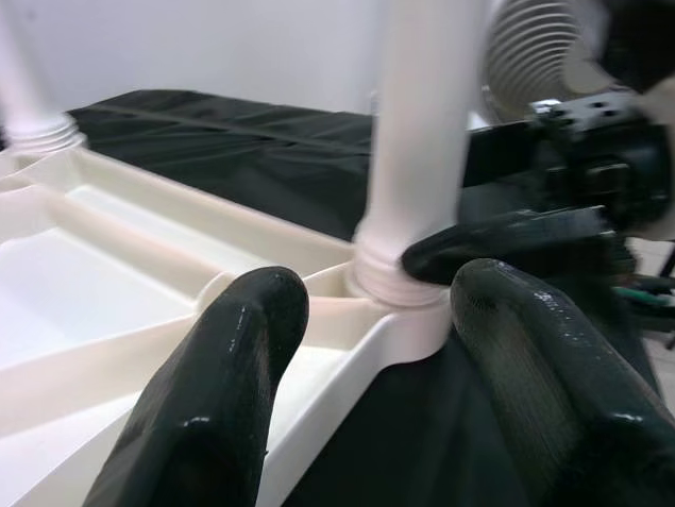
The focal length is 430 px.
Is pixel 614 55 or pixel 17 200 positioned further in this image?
pixel 17 200

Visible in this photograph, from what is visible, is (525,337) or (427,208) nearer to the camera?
(525,337)

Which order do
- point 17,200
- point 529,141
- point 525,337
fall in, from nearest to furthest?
point 525,337
point 529,141
point 17,200

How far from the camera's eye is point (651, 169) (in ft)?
0.531

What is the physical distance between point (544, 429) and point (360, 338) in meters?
0.140

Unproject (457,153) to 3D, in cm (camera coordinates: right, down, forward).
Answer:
(4.8, -4.0, 17.2)

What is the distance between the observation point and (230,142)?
0.472m

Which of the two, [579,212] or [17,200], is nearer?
[579,212]

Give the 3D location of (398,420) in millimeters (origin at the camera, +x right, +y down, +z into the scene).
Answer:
(26, 71, 183)

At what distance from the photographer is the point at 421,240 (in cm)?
17.5

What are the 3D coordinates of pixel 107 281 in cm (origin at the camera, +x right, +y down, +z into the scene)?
(-13.2, 1.6, 24.8)

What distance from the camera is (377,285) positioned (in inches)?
7.52

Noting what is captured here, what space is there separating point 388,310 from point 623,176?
108 millimetres

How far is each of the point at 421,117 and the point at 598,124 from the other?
0.250 feet

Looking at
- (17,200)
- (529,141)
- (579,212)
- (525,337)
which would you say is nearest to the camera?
(525,337)

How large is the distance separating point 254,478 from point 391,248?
0.428 feet

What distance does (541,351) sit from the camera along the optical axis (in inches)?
2.56

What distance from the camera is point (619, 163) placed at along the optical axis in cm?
16.7

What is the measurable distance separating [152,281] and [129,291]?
0.013 m

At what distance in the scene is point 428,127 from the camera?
162mm

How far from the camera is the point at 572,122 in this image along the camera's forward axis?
7.20 inches

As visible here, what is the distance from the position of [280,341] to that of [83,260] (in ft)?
0.763

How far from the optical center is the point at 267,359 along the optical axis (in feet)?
0.249
